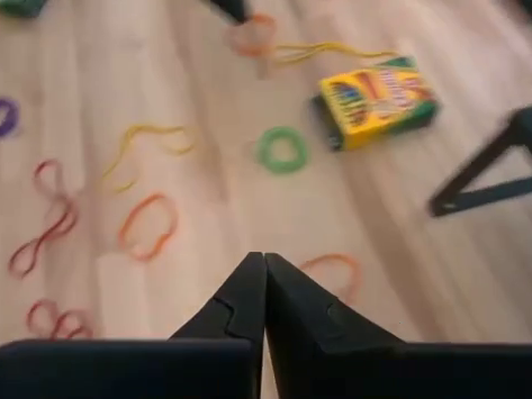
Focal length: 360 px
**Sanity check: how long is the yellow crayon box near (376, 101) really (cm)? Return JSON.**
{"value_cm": 10.3}

